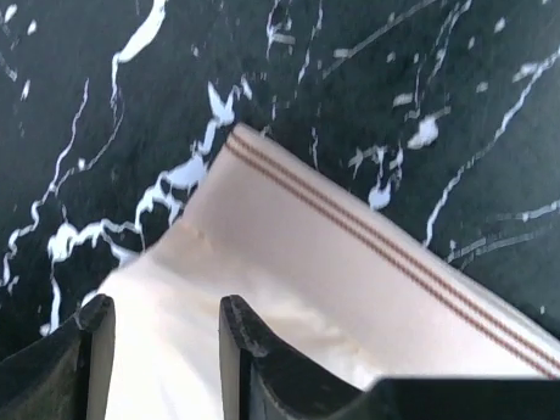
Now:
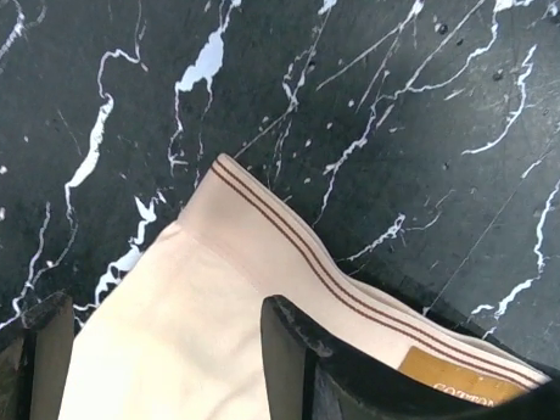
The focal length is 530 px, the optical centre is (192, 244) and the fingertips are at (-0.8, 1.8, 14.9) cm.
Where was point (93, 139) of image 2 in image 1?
out of view
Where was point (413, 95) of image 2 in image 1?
out of view
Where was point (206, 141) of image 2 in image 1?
[330, 8]
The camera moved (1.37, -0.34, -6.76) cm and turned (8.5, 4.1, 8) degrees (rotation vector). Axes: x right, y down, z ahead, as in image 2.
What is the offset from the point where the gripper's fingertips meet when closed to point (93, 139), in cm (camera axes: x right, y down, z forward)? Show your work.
Match in image 1: out of view, so can't triangulate
Depth ≈ 24.5 cm
Right of the camera = (x - centre x) · depth / focal length = (93 - 192) · 24.5 / 530 = -4.6 cm
Down from the camera = (y - centre y) · depth / focal length = (139 - 244) · 24.5 / 530 = -4.9 cm
Offset = (right, down, depth) - fingertips = (-4.6, -4.9, 24.5) - (-0.8, 1.8, 14.9) = (-3.8, -6.7, 9.6) cm
Between the fingers? no
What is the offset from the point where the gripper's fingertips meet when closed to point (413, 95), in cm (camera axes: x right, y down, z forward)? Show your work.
Match in image 1: out of view, so can't triangulate
Depth ≈ 19.1 cm
Right of the camera = (x - centre x) · depth / focal length = (413 - 192) · 19.1 / 530 = 8.0 cm
Down from the camera = (y - centre y) · depth / focal length = (95 - 244) · 19.1 / 530 = -5.4 cm
Offset = (right, down, depth) - fingertips = (8.0, -5.4, 19.1) - (-0.8, 1.8, 14.9) = (8.8, -7.2, 4.2) cm
Between the fingers? no
